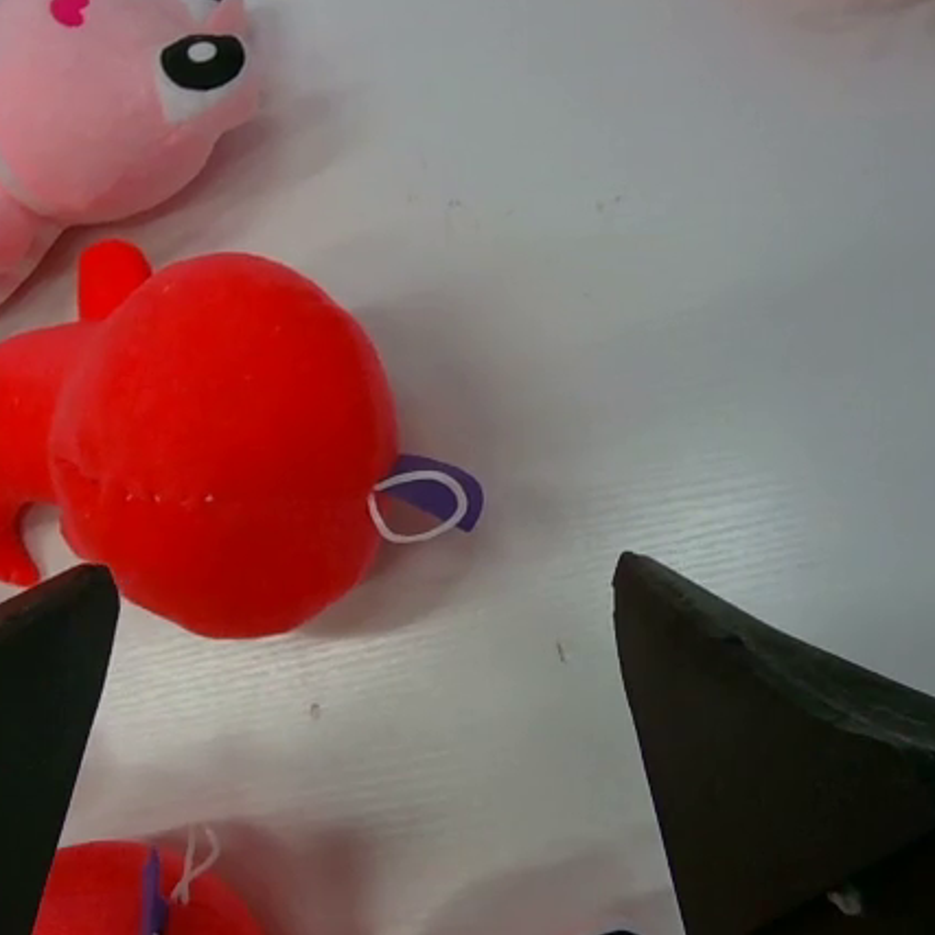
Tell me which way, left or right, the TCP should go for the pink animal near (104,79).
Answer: left
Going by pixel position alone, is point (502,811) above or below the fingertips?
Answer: below
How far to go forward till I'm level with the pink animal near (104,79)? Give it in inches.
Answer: 8.5
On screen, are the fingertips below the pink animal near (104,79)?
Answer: yes
